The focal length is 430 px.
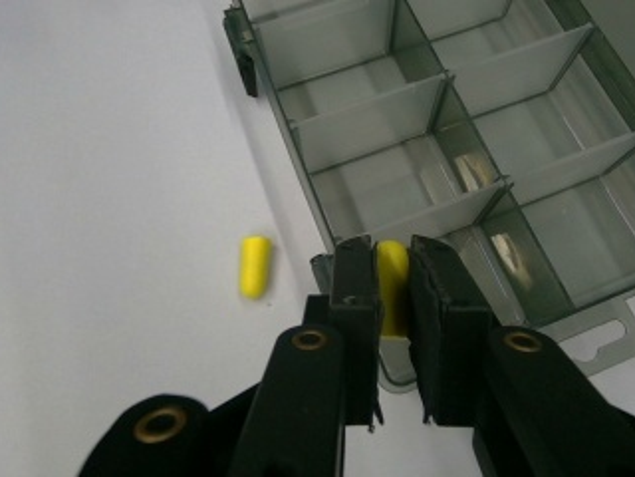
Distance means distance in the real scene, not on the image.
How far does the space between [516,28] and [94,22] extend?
0.721 ft

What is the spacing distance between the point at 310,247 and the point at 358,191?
0.108 feet

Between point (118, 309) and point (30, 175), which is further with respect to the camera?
point (30, 175)

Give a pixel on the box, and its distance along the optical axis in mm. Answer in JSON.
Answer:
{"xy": [481, 150], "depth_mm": 153}

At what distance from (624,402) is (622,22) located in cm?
18.4

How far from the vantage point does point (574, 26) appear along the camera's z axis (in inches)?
6.72

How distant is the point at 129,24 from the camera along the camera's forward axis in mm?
232

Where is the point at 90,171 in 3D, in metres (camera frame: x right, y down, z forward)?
(-0.105, -0.031, 0.208)

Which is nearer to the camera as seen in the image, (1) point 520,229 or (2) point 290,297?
(1) point 520,229

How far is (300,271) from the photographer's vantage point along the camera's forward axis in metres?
0.185

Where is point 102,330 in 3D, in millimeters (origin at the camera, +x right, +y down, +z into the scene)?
(-89, 38, 185)

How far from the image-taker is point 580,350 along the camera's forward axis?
0.450ft

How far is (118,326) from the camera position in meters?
0.185

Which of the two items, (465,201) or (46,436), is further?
(46,436)

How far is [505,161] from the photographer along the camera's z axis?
0.192m

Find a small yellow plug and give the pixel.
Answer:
(393, 287)

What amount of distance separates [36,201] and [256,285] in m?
0.114

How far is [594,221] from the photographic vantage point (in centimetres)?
18.0

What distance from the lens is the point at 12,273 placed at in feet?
0.643
